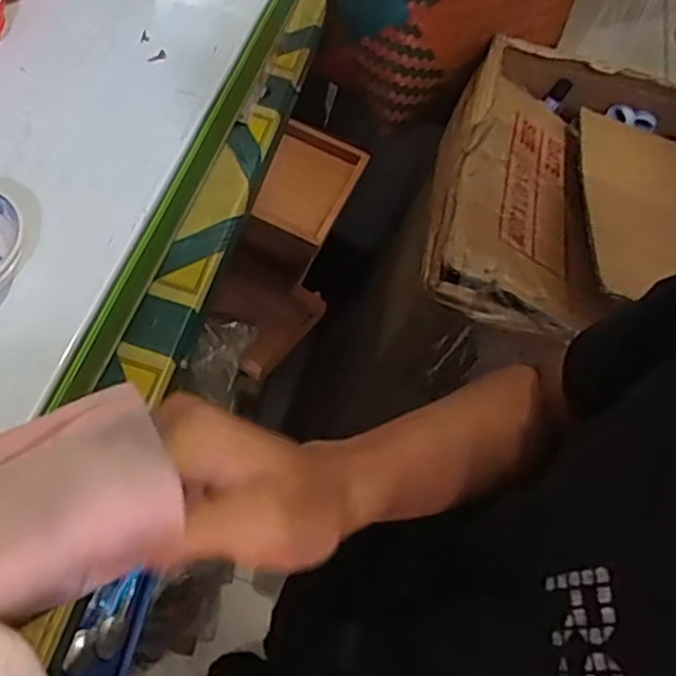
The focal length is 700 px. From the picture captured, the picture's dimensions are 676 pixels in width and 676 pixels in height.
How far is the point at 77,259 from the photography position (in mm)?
472

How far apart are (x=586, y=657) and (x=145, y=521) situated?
16.2 cm

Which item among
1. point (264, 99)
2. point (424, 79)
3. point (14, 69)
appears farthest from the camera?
point (424, 79)

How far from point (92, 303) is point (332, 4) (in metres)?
0.52

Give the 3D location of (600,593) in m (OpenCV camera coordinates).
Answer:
(0.090, 0.088, 0.274)

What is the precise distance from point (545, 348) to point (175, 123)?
39.2 cm

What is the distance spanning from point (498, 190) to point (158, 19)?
39.8 cm

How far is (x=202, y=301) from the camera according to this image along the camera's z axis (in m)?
0.62

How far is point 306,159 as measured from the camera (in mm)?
916

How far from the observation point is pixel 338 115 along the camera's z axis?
1.20 meters

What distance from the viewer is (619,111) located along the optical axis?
3.016 ft

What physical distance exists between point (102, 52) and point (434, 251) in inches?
13.83

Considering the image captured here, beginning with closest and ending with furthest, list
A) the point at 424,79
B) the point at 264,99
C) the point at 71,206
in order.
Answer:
the point at 71,206 < the point at 264,99 < the point at 424,79

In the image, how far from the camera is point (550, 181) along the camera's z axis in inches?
32.74

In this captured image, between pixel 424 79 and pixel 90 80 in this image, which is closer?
pixel 90 80

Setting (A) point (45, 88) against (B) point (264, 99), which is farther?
(B) point (264, 99)

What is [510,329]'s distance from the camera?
2.222 ft

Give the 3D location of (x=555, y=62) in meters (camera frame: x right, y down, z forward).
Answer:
(0.265, -0.342, 0.875)

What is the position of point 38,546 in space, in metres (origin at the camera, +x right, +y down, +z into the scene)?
(-0.091, 0.063, 0.209)

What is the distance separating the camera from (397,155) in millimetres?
1104

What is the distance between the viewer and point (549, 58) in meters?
0.88

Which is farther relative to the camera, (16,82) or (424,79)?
(424,79)

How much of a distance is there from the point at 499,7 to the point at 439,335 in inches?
15.64
